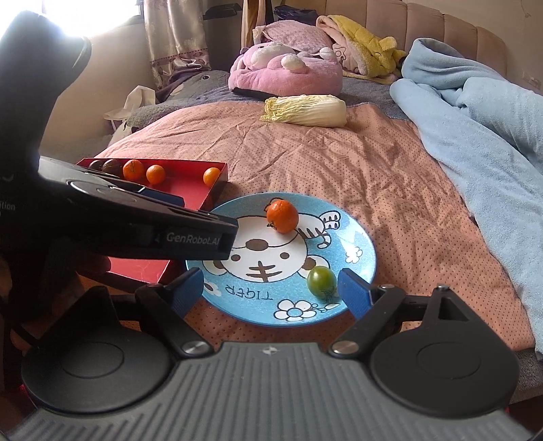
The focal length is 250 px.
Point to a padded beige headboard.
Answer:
(441, 24)

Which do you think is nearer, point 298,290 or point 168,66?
point 298,290

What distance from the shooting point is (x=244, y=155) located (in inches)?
18.43

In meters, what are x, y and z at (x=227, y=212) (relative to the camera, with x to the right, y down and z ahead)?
(-0.056, 0.000, 0.324)

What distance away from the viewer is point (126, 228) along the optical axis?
82 mm

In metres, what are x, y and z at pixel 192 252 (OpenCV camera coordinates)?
(-0.037, 0.018, 0.114)

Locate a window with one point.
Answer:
[98, 13]

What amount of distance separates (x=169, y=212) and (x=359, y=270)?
0.706ft

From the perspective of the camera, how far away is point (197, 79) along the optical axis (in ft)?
4.387

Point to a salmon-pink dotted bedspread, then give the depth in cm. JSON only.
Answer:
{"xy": [339, 163], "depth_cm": 43.4}

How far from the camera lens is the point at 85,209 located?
71 millimetres

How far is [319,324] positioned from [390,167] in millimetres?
339

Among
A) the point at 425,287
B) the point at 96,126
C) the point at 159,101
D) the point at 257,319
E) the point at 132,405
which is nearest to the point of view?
the point at 132,405

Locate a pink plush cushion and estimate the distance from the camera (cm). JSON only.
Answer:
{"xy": [288, 71], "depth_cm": 62.6}

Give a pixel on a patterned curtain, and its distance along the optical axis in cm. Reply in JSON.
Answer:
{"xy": [176, 37], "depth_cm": 128.4}

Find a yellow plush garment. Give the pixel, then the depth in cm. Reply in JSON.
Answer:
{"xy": [367, 47], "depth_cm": 100.1}

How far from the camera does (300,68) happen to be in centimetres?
61.0

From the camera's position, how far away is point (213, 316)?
0.753ft

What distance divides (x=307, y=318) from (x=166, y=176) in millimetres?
339

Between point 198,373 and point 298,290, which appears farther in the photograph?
point 298,290

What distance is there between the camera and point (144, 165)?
0.418 m

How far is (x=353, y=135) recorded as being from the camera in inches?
19.68

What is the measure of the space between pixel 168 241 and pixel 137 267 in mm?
210
